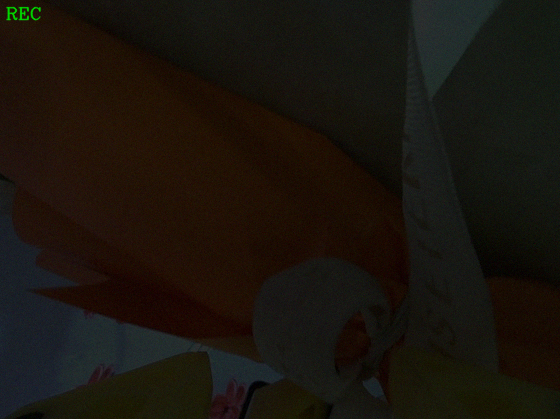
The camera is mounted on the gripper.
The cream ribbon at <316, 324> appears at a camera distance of 9.0 centimeters.
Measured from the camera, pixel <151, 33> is 14.0 centimeters away.
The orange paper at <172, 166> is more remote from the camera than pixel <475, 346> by 3.1 centimeters.
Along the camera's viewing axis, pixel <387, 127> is 10.5 centimeters out.
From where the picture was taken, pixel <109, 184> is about 11.7 centimeters away.
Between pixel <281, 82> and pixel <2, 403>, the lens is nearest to pixel <281, 82>.
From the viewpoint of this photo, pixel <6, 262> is 41.2 centimeters away.
